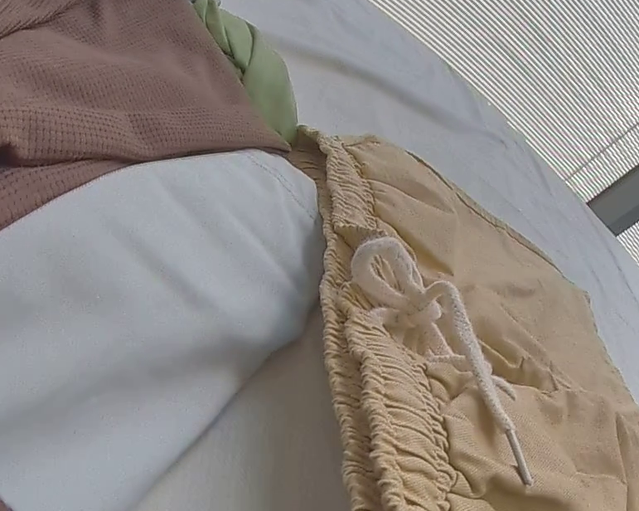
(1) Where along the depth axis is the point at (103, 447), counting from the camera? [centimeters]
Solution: Roughly 12 centimeters from the viewpoint.
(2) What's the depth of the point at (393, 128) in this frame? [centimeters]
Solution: It's roughly 47 centimeters from the lens.
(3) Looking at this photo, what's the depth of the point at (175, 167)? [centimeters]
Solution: That's 18 centimeters.
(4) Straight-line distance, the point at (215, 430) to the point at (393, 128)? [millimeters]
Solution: Roughly 387 millimeters.
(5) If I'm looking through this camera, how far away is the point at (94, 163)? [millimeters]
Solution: I'd say 154 millimeters.
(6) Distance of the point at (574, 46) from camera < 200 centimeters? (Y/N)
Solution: Y.
